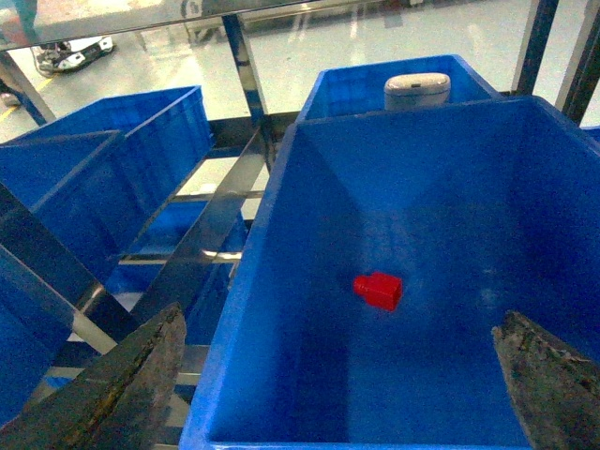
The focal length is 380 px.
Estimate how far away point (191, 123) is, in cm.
94.8
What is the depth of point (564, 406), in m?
0.076
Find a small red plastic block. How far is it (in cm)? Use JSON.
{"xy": [380, 288], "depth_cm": 46.2}
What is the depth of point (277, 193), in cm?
41.0
